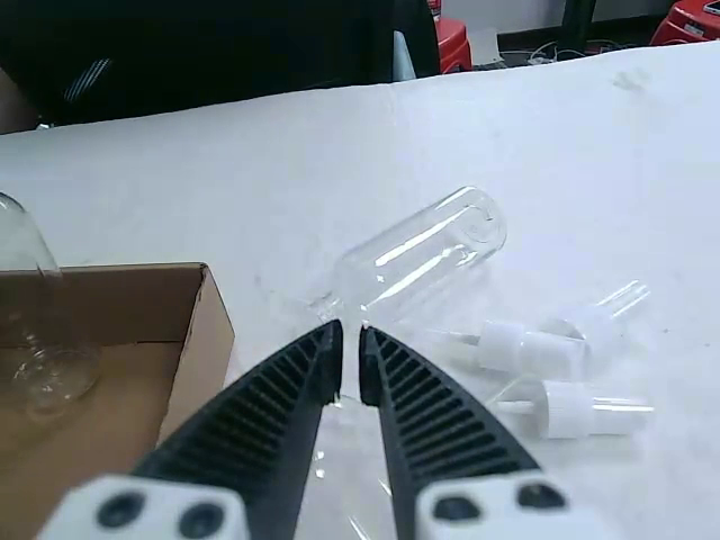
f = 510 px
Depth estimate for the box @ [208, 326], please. About 26.9 centimeters.
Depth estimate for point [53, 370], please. About 31.1 centimeters.
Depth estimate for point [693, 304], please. About 30.5 centimeters.
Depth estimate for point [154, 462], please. About 8.8 centimeters.
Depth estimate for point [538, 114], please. About 46.4 centimeters.
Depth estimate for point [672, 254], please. About 33.4 centimeters.
